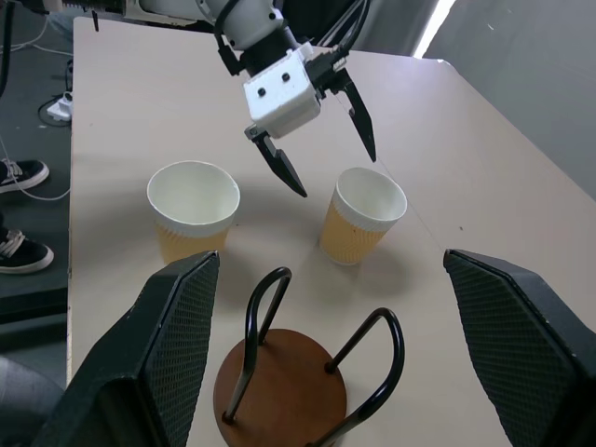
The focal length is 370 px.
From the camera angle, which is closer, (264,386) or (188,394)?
(188,394)

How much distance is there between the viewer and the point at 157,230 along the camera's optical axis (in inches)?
11.82

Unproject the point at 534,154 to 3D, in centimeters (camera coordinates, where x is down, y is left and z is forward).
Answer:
(-13.4, -46.7, 70.1)

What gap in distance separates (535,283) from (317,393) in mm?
251

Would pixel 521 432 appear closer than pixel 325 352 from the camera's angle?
Yes

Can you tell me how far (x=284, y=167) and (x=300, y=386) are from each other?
19.2 cm

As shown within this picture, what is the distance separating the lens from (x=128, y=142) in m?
0.436

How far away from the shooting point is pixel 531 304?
70 millimetres

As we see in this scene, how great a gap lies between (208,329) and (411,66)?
86.0 centimetres

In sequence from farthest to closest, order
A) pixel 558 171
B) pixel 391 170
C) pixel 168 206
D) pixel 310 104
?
pixel 558 171, pixel 391 170, pixel 168 206, pixel 310 104

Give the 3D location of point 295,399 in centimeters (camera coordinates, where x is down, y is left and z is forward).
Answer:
(13.6, -0.3, 28.4)

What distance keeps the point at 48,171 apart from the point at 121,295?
125.9cm

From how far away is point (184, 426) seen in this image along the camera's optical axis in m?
0.074

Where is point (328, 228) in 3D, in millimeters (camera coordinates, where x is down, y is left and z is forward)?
(5, -37, 378)

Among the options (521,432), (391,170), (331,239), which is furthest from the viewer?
(391,170)

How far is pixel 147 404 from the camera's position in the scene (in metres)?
0.060

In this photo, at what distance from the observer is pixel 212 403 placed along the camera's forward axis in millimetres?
273

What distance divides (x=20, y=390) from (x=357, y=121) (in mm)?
513

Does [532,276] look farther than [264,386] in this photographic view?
No

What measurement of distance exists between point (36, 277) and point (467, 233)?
1.152 metres

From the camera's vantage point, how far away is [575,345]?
6.1cm

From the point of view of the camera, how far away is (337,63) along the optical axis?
10.10 inches

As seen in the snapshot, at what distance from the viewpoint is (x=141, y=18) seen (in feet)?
0.936
